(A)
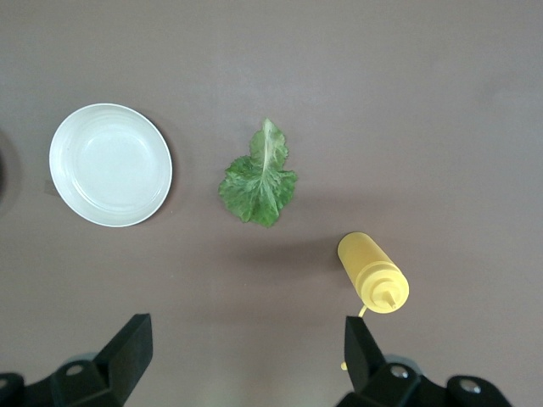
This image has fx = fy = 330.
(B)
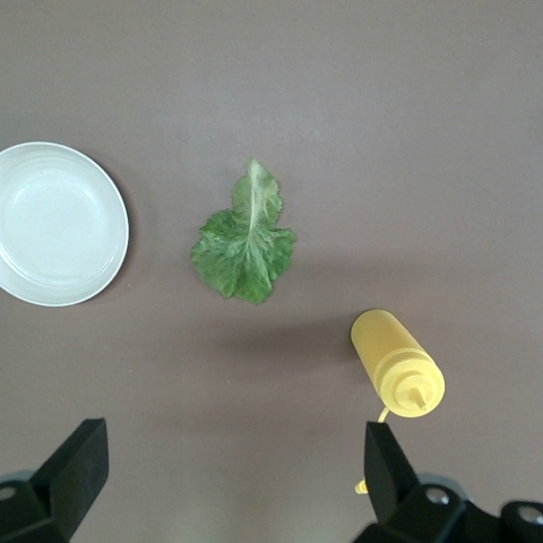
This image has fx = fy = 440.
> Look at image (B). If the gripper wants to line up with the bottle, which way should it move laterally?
right
